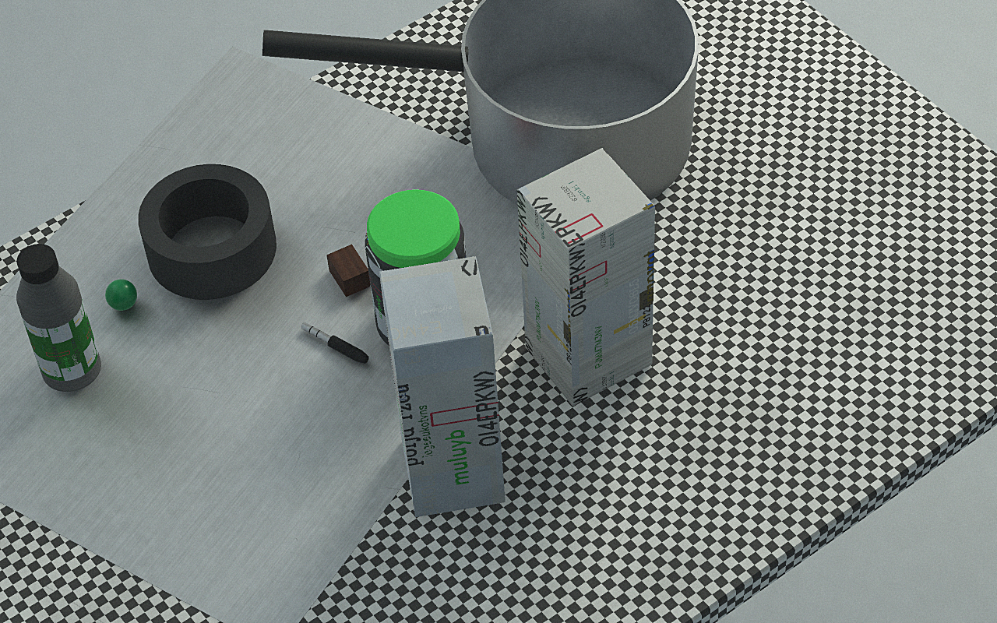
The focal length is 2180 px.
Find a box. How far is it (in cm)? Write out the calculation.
Position in the image: (587, 275)
Opposite edges: (521, 280), (653, 273)
Size in pixels = sqrt((653 - 521)**2 + (280 - 273)**2) = 132 px
True size ~ 10.5 cm
Distance = focal length * true size / size in pixels = 2180 * 10.5 / 132 = 173.4 cm
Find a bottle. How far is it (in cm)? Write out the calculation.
Position in the image: (56, 321)
Opposite edges: (25, 327), (84, 307)
Size in pixels = sqrt((84 - 25)**2 + (327 - 307)**2) = 62 px
True size ~ 4.8 cm
Distance = focal length * true size / size in pixels = 2180 * 4.8 / 62 = 168.8 cm
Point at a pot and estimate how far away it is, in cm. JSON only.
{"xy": [554, 83], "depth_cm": 196.3}
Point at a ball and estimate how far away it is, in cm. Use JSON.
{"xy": [121, 294], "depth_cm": 180.6}
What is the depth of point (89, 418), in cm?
175.6
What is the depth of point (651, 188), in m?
1.86
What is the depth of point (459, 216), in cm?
187.5
